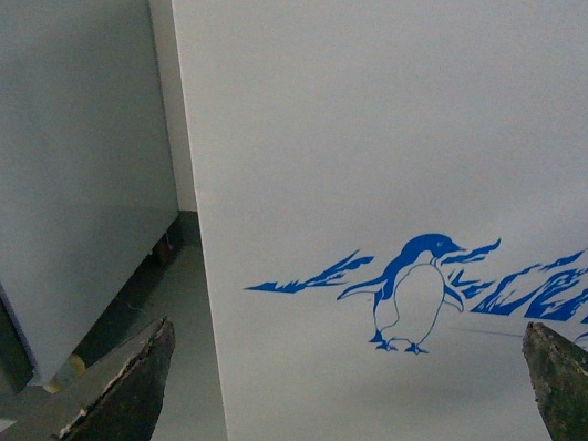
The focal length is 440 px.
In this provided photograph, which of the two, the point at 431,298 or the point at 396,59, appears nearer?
the point at 396,59

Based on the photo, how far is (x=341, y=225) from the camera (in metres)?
0.35

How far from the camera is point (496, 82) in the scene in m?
0.28

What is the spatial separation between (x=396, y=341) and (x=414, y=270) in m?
0.08

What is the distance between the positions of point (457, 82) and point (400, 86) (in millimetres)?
37

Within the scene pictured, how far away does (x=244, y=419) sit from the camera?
49.2cm

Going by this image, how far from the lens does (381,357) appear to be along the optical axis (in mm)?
408

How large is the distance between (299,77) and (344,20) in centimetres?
4.5

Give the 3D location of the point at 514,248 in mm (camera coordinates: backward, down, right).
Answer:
(-333, 22, 170)

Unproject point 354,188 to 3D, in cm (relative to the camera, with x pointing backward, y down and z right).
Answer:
(-33.3, -2.3, 4.6)

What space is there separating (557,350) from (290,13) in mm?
258

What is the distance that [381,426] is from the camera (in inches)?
17.87

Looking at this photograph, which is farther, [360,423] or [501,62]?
[360,423]

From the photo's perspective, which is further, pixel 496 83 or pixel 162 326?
pixel 496 83

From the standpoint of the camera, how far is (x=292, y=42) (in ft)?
0.96

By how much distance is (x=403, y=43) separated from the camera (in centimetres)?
28.0

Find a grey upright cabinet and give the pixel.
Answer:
(55, 161)

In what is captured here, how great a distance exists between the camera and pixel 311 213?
0.35 m
